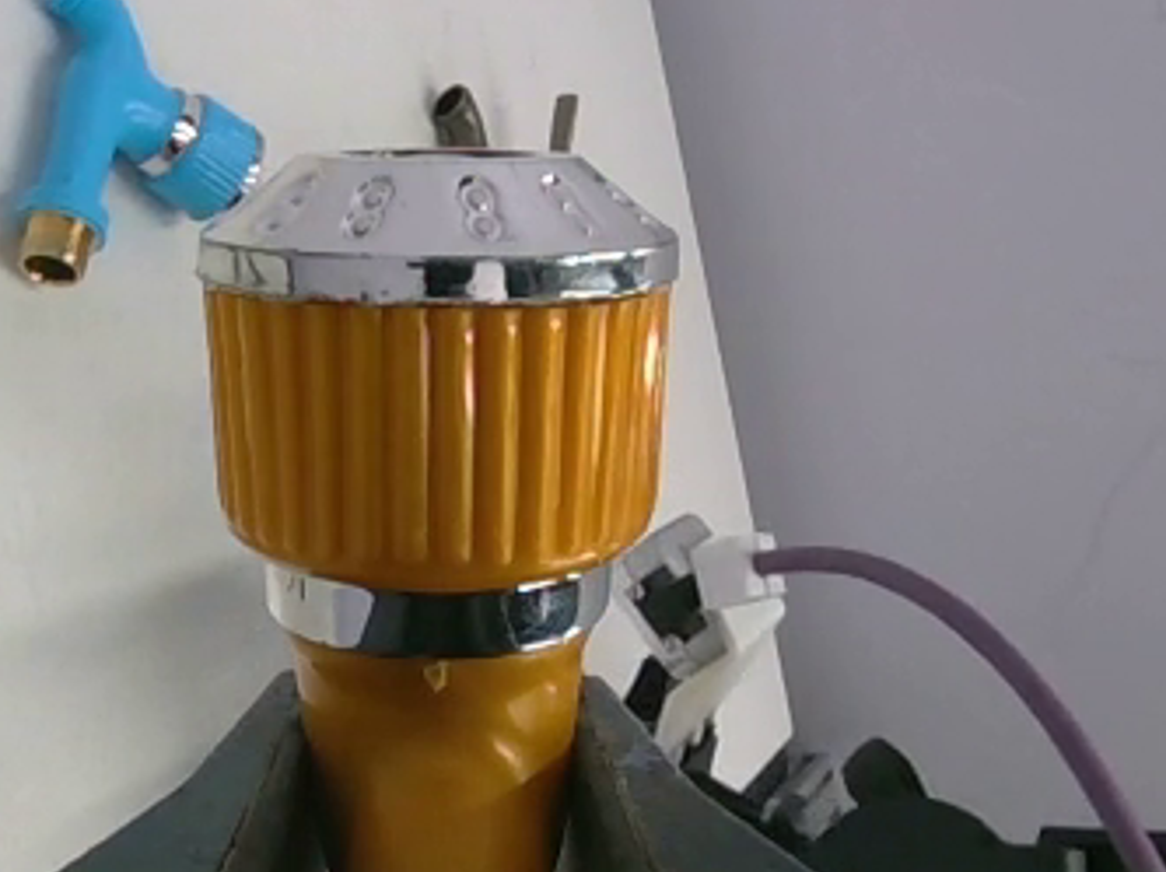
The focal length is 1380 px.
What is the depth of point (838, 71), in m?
0.90
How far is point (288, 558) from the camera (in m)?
0.11
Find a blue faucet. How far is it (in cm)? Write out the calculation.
Position in the image: (183, 141)
Opposite edges: (53, 121), (262, 146)
Size in the image = √((262 - 53)² + (146 - 121)²) = 210 px
Actual size ≈ 7.0 cm
Distance = focal length · actual size / size in the image = 1380 · 7.0 / 210 = 46.0 cm
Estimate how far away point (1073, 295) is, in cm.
85.4
